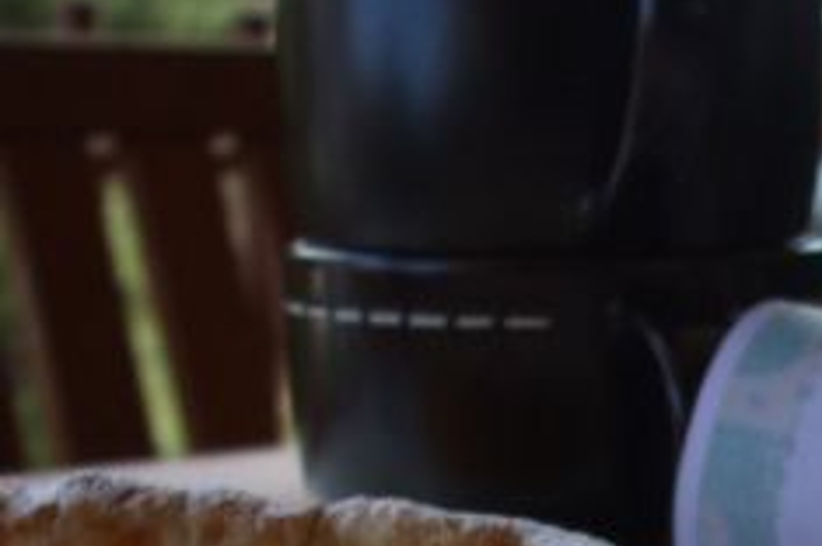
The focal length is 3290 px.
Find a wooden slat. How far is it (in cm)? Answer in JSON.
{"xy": [204, 295], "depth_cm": 169.2}
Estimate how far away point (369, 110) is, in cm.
100.0
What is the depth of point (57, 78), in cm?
157.5
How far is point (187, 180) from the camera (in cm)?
167.1
